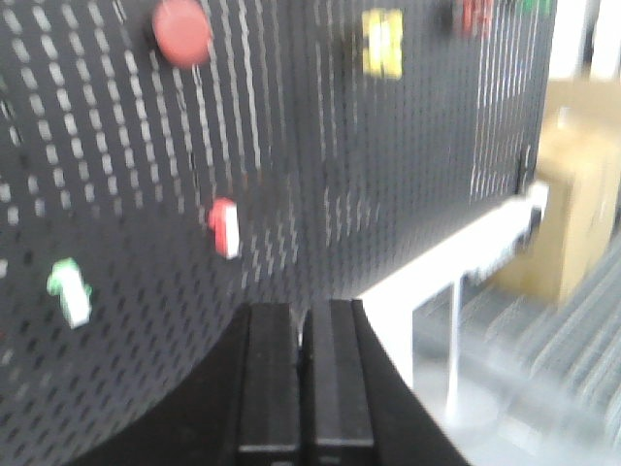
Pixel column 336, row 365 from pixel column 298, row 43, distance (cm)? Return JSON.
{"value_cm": 36.6}
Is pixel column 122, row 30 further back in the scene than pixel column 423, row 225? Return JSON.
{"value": false}
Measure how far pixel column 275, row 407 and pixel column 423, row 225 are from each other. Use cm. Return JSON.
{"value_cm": 57.7}
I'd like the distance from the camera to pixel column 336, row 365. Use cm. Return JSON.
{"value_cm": 8.8}
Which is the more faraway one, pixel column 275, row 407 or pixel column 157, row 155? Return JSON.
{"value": "pixel column 157, row 155"}
